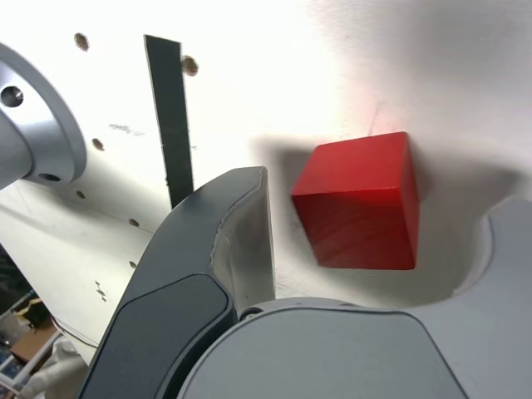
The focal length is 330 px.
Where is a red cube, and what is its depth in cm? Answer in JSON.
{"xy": [355, 191], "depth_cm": 11.1}
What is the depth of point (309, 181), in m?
0.12
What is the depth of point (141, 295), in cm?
7.3
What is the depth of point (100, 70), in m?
0.17
